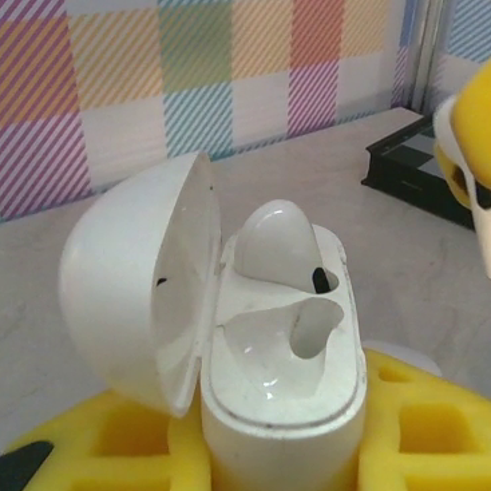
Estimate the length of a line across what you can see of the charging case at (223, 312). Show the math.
Actual size ≈ 4.3 cm
Endpoints: (107, 193), (357, 448)
Apparent size = sqrt((357 - 107)^2 + (448 - 193)^2) = 357 px
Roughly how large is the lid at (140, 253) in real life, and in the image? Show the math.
Actual size ≈ 2.9 cm
Endpoints: (130, 397), (146, 170)
Apparent size = sqrt((146 - 130)^2 + (397 - 170)^2) = 228 px
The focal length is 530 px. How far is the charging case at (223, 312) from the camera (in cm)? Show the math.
Depth = focal length * actual size / apparent size = 530 * 4.3 / 357 = 6.4 cm
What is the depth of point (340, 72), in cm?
71.3
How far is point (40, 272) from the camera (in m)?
0.41
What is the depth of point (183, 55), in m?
0.54
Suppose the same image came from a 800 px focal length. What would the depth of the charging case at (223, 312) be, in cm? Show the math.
Depth = focal length * actual size / apparent size = 800 * 4.3 / 357 = 9.6 cm
